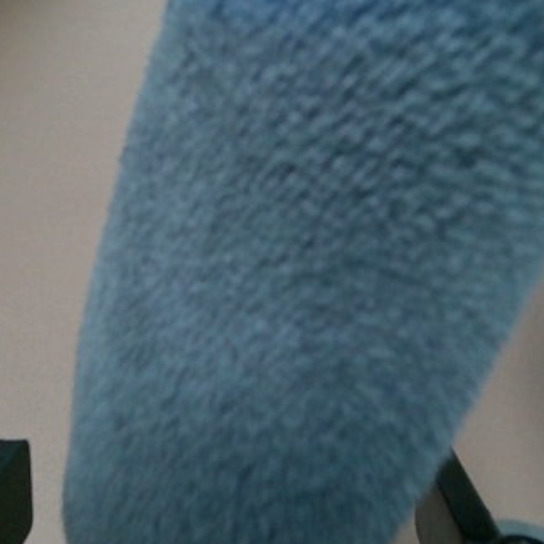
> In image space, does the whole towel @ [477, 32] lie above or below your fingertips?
above
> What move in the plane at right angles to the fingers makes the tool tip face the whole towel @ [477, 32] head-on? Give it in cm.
3.9 cm right, 9.2 cm up
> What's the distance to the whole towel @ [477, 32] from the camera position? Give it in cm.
~8.7 cm
